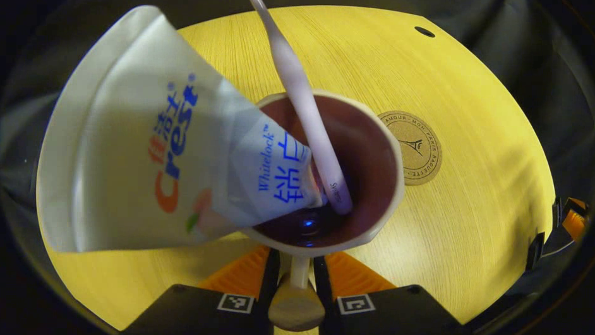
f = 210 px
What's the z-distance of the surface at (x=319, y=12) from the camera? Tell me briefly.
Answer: It's about 28cm away.
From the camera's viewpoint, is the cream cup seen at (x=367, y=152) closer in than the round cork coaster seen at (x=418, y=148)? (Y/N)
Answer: Y
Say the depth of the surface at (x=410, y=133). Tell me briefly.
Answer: About 20cm.
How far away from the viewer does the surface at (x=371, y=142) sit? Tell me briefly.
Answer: 9cm, roughly.
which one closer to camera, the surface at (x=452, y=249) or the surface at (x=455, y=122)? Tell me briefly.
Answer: The surface at (x=452, y=249) is nearer.
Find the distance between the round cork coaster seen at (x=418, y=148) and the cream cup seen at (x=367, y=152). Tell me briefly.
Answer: My estimate is 13cm.
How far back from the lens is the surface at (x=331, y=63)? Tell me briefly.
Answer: Somewhere near 23cm.
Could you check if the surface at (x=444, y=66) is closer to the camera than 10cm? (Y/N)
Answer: N
